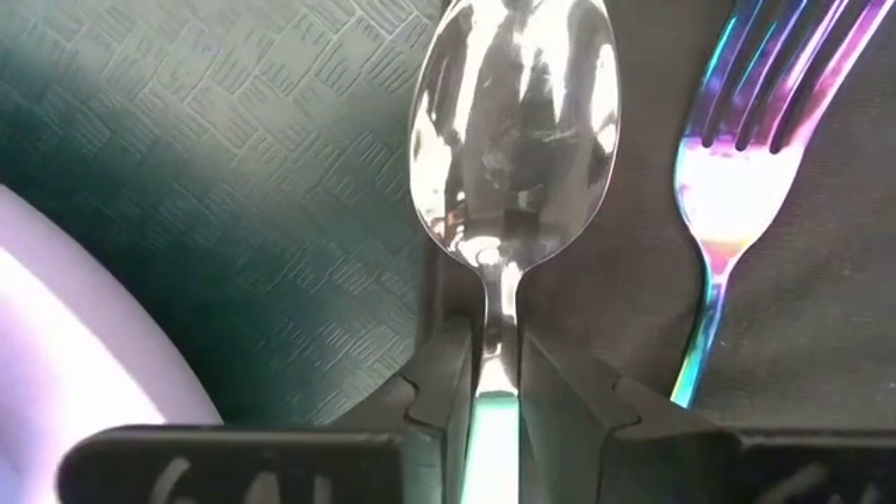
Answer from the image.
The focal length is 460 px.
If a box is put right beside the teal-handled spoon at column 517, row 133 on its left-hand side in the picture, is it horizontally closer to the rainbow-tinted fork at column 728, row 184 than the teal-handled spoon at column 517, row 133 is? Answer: No
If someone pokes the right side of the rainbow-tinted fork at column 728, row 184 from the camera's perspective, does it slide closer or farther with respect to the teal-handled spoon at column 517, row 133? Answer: Closer
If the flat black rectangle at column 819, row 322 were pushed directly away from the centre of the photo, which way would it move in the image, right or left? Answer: Right
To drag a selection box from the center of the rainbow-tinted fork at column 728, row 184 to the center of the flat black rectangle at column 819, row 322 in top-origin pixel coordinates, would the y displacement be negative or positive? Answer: Positive
